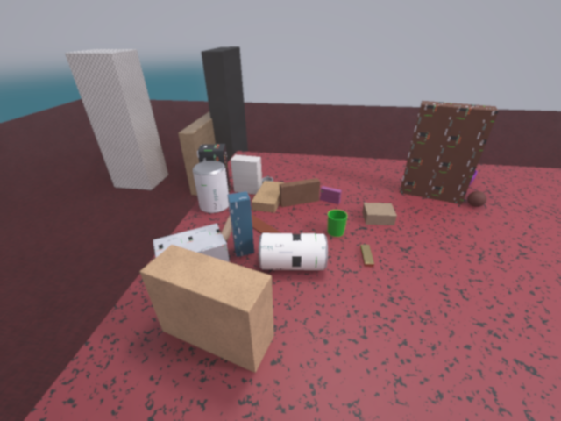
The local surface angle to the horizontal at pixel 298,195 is 90 deg.
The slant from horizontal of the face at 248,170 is 90 deg.
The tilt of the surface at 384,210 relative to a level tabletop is 0 deg.
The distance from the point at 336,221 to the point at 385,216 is 0.127 m.
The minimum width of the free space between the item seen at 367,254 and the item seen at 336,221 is 0.050 m.
